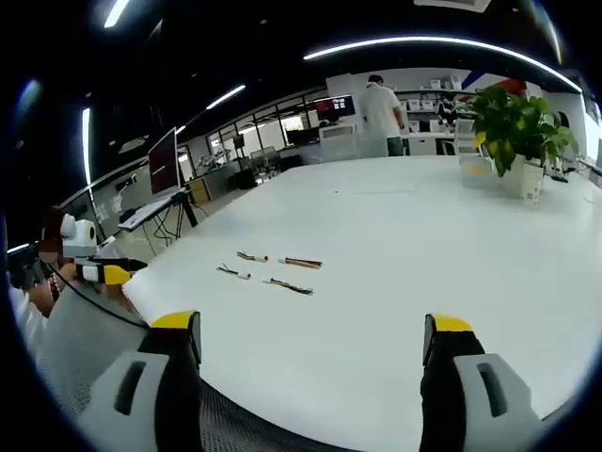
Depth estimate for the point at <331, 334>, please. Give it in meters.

around 0.201 meters

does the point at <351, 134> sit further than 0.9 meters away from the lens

yep

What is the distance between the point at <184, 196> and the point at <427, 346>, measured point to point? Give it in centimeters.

around 77.6 centimeters

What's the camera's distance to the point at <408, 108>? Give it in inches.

around 152.0 inches

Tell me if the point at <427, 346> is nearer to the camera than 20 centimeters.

yep

